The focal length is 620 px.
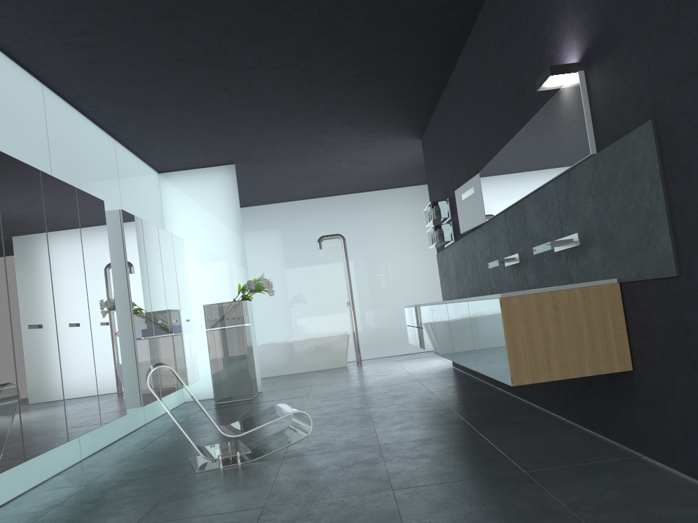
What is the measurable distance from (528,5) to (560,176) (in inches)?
53.0

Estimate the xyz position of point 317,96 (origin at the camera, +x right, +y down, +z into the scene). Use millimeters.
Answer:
(-384, -2037, 7714)

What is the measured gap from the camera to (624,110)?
136 inches

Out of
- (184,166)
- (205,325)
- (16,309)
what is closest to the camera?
(16,309)

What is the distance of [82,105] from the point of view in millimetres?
7031

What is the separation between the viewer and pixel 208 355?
32.9 feet

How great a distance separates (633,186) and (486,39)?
3.06 metres

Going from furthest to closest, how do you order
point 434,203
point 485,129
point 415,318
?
point 434,203 > point 415,318 > point 485,129

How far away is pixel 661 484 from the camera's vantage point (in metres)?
3.18

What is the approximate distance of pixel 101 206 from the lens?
20.9 ft

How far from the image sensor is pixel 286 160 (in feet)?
34.7

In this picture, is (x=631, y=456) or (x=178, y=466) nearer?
(x=631, y=456)

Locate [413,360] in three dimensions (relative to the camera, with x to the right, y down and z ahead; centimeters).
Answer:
(127, 196, 1230)

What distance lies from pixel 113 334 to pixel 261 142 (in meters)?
4.14

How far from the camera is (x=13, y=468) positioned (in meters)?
4.81

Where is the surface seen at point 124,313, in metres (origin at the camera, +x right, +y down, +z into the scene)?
(-2.49, 0.58, 6.88)

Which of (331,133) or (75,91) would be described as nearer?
(75,91)

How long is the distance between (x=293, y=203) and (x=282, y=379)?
4234 mm

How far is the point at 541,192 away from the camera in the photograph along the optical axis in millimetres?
4877

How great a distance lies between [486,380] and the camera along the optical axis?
7.76 metres

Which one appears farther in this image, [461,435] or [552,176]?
[461,435]

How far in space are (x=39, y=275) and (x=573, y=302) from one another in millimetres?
3916

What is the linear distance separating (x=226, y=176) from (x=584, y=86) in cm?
729
